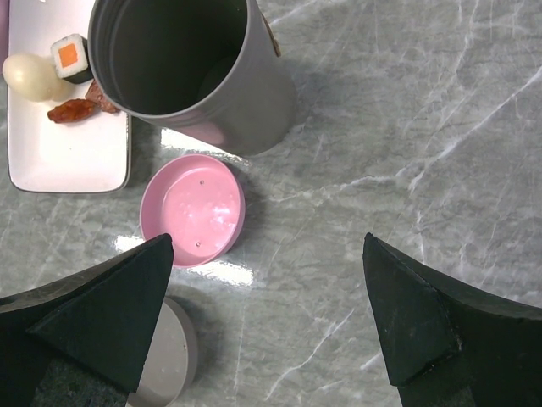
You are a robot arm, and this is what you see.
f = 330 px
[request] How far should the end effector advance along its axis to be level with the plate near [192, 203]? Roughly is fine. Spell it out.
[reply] Fourteen centimetres
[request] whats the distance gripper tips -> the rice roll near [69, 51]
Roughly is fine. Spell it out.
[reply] Thirty-four centimetres
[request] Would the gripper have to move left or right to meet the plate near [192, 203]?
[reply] Left
